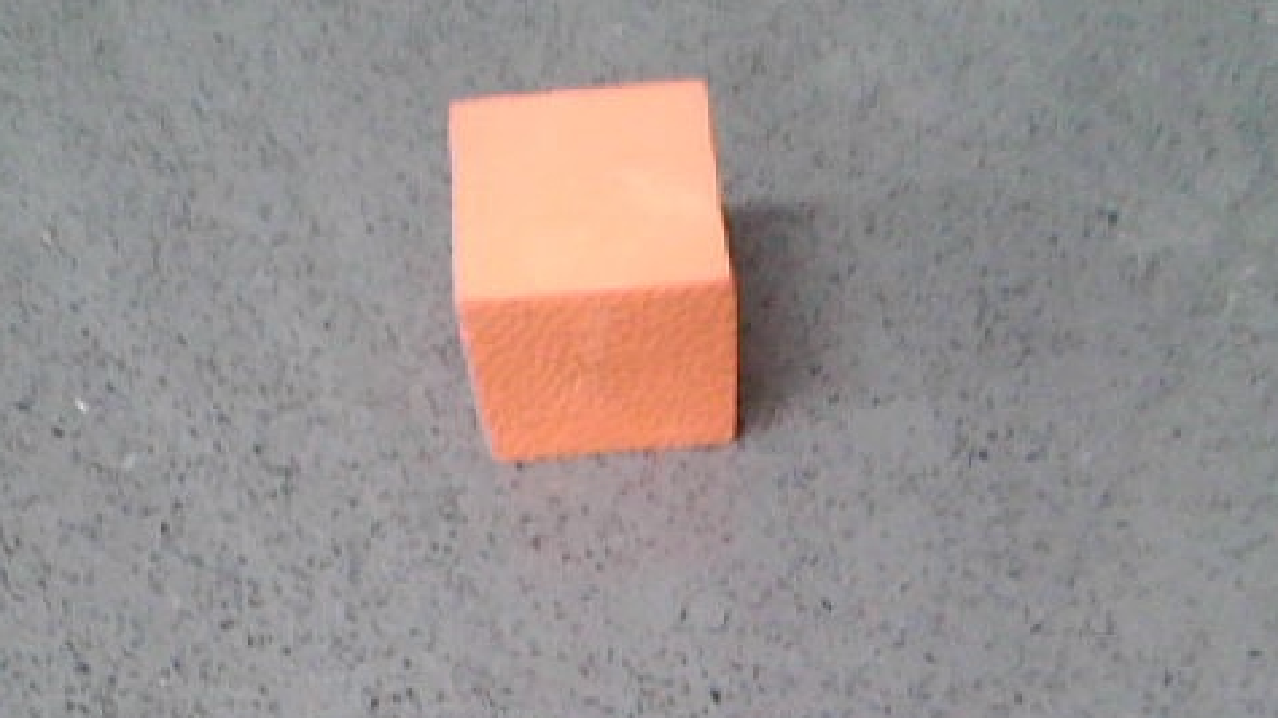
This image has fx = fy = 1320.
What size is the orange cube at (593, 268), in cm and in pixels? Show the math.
True span ≈ 8.4 cm
Edge pixels: (579, 89), (608, 450)
Apparent span = √((608 - 579)² + (450 - 89)²) = 362 px
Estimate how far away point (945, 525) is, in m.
0.306
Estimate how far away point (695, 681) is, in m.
0.287
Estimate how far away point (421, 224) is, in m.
0.370
